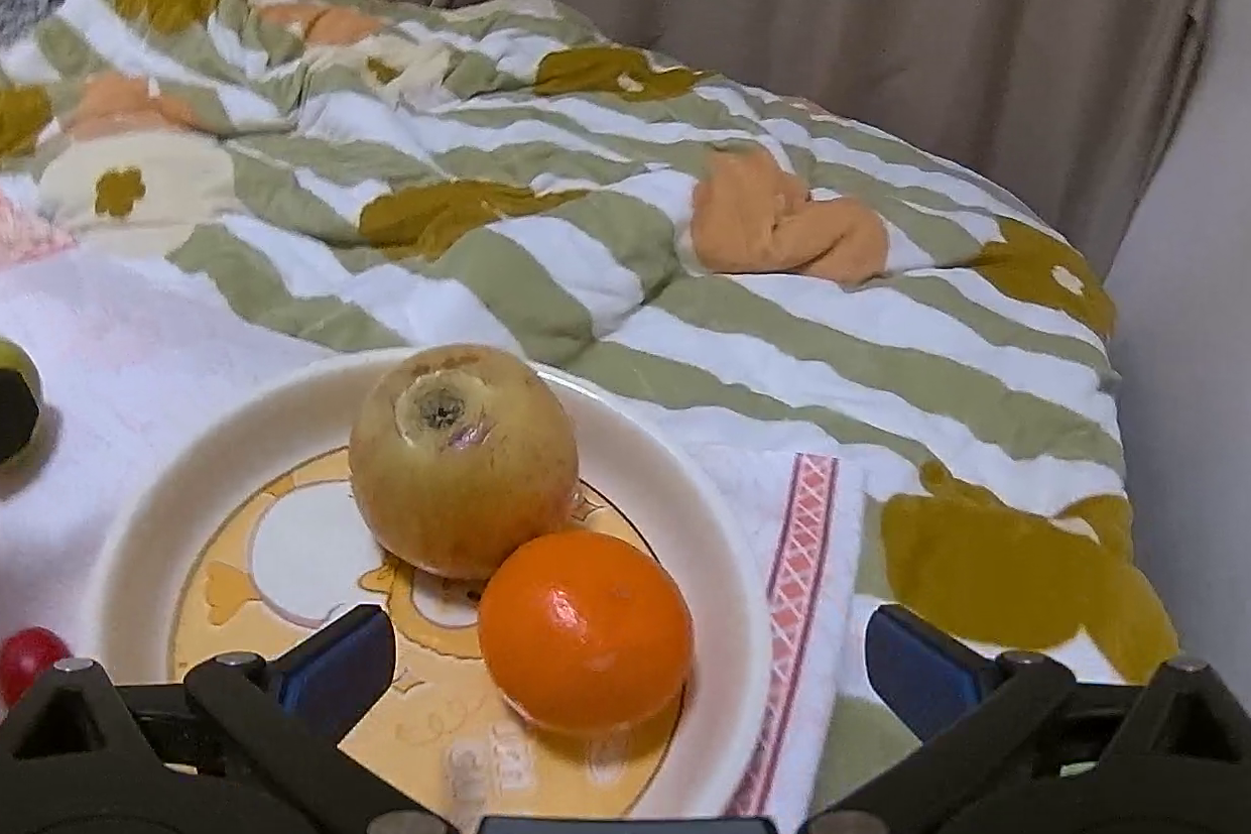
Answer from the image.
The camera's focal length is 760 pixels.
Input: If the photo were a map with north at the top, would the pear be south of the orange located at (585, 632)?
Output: No.
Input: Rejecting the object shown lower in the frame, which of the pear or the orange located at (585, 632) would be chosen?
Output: The pear.
